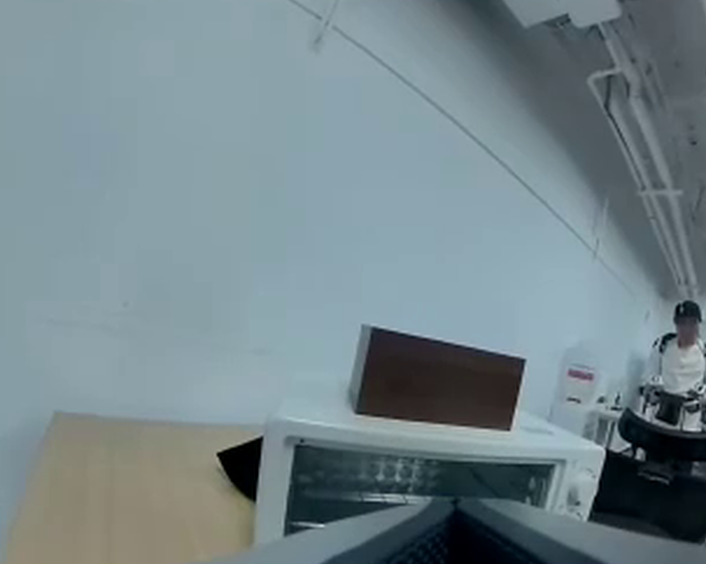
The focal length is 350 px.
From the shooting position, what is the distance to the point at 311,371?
121.5cm

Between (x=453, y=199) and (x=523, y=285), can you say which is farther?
(x=523, y=285)

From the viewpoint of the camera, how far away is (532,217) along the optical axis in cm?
194.6

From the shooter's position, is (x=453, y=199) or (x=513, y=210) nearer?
(x=453, y=199)

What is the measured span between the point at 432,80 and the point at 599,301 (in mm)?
2348

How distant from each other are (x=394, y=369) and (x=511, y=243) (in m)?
1.698

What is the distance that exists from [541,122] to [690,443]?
205.4 centimetres

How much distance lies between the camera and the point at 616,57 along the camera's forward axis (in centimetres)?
142.6

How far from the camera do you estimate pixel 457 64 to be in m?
1.577

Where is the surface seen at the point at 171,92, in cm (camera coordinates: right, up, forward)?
(-54.0, 54.9, 97.3)

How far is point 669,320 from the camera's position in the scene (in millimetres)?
3768

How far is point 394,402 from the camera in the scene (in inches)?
14.76

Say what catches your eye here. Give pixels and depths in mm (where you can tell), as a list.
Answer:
- white oven [413,464]
- brown box [439,376]: 382 mm

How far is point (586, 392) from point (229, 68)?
2.645 meters

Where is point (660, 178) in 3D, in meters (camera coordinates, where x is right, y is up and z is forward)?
(2.267, 0.897, 2.022)

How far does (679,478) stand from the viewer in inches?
24.01

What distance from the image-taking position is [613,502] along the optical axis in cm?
80.4

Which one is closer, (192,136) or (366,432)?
(366,432)
